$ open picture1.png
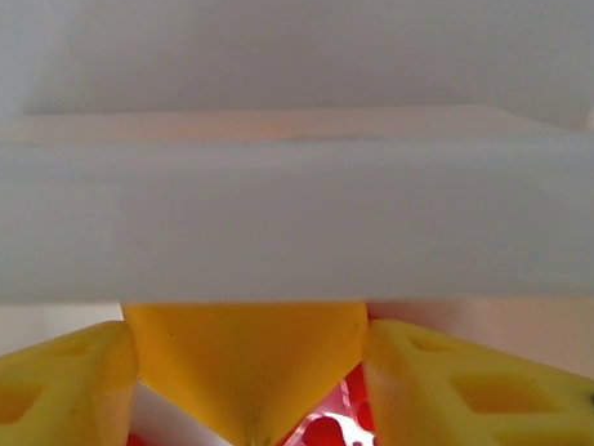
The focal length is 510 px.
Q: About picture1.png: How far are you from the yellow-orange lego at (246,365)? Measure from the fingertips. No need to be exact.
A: 9 mm
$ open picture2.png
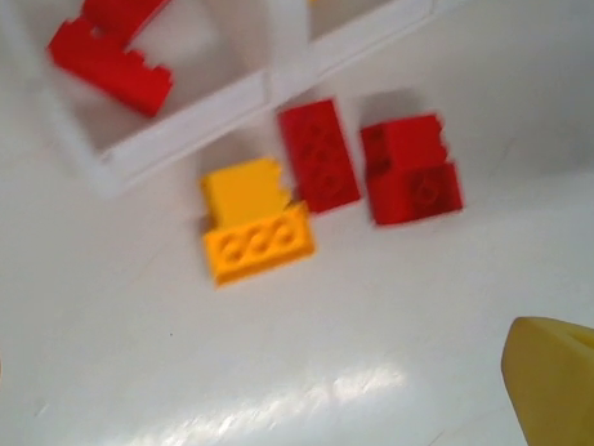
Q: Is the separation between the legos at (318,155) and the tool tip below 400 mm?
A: yes
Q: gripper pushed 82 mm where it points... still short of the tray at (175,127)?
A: yes
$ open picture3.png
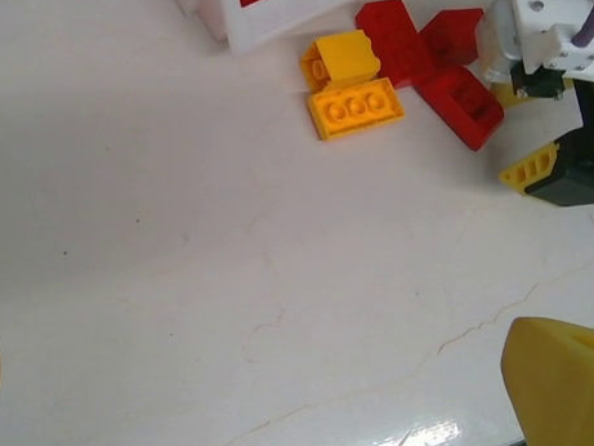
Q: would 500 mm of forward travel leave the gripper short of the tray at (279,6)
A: no
